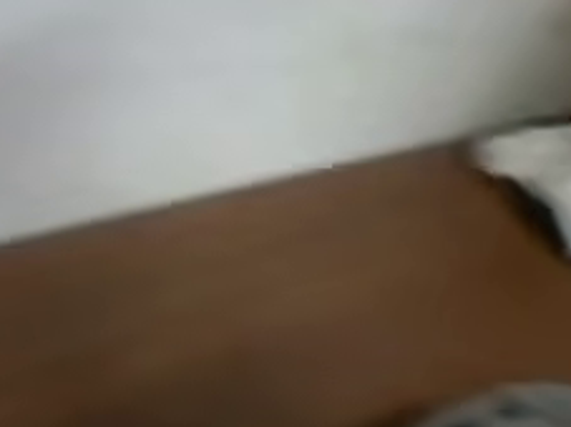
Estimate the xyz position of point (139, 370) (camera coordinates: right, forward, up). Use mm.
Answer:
(-92, 538, -102)

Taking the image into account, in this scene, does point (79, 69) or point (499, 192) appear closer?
point (79, 69)

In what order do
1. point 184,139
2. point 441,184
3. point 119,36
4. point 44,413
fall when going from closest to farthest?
1. point 44,413
2. point 119,36
3. point 184,139
4. point 441,184

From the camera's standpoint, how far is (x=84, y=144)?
1.939ft

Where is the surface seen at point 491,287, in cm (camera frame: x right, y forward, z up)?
(18.3, 70.8, -6.6)

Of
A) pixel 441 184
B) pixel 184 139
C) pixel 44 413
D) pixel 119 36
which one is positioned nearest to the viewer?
pixel 44 413

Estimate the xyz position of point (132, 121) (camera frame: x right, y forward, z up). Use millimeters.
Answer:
(-104, 603, 62)

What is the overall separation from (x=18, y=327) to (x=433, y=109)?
1.561 ft

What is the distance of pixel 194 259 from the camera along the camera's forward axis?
63.5 cm

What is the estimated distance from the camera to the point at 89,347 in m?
0.54

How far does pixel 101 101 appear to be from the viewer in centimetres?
57.7

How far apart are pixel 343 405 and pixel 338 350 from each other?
5.2cm

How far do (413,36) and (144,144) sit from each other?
27.1 centimetres

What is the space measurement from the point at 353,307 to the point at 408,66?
0.25 m

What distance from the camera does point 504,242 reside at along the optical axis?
0.77 m

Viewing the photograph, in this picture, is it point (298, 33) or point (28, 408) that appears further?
point (298, 33)

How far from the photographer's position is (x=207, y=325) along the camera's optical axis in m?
0.58

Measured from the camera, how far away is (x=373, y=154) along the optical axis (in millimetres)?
826

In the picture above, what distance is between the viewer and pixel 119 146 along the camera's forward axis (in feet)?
2.01

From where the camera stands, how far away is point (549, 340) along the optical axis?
67.1cm

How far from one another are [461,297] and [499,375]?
0.283 feet

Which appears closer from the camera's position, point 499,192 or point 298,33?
point 298,33

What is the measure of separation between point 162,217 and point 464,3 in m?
0.34
